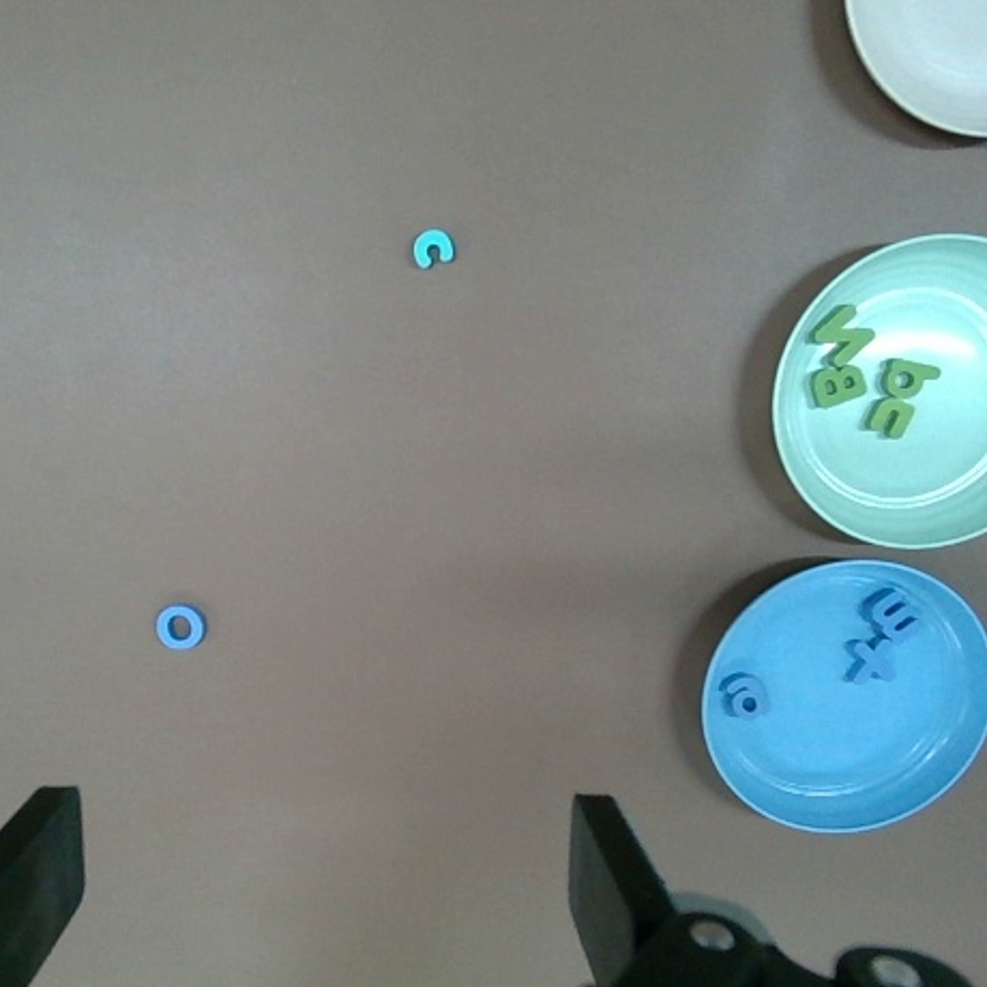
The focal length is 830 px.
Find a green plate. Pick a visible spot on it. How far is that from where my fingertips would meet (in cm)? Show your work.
Where the fingertips would meet: at (327, 834), depth ≈ 16.4 cm
Green plate: at (919, 370), depth ≈ 53.6 cm
Forward = object depth − fingertip depth = 53.6 − 16.4 = 37.2 cm
Right of the fingertips ≈ 36.1 cm
Down from the fingertips ≈ -16.0 cm
Total distance = √(forward² + right² + down²) = √(37.2² + 36.1² + (-16.0)²) = 54.2 cm
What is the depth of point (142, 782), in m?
0.61
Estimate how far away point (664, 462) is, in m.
0.56
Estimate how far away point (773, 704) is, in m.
0.58
